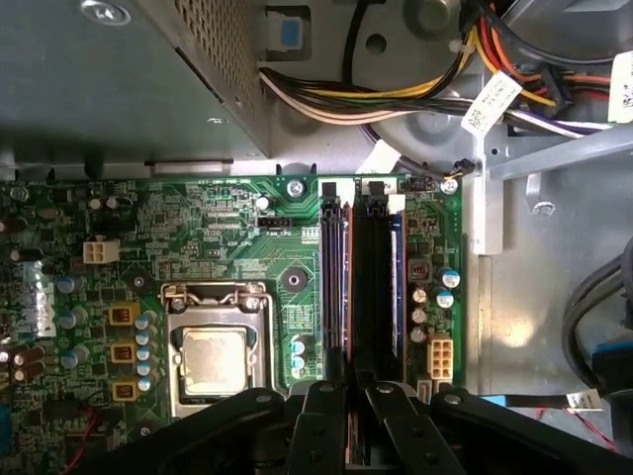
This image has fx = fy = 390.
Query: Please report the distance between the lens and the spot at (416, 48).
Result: 19 cm
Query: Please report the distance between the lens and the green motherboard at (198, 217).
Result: 19 cm
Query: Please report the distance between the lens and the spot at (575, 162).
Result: 12 cm
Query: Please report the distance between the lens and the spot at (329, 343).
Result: 17 cm
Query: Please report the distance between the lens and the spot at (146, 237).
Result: 19 cm
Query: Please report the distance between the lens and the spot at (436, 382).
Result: 18 cm
